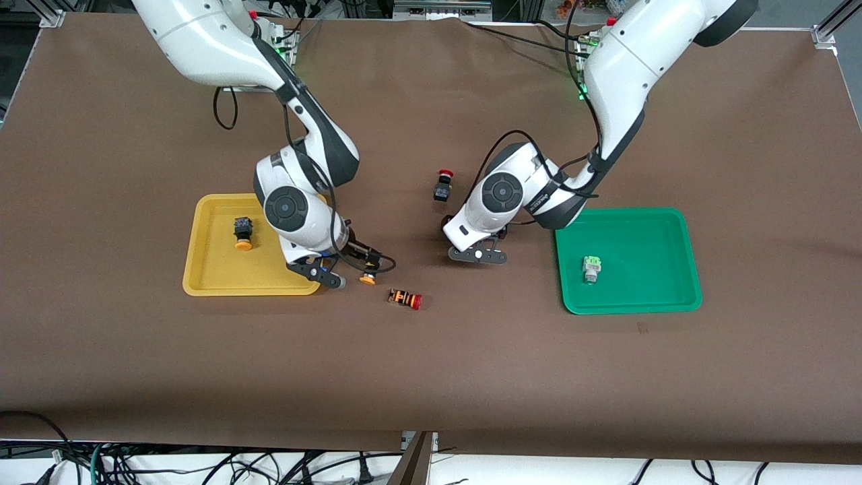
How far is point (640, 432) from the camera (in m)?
0.97
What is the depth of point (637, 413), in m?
0.98
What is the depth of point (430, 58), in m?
1.28
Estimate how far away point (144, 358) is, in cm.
101.9
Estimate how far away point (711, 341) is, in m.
1.03
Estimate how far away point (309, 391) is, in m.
0.99
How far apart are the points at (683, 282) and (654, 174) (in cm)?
29.8
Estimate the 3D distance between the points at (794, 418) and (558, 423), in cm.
52.8
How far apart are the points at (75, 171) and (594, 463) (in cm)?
148.0
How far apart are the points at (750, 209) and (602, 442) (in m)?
0.71
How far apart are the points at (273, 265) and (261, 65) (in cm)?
55.2
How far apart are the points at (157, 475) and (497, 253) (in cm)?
87.0
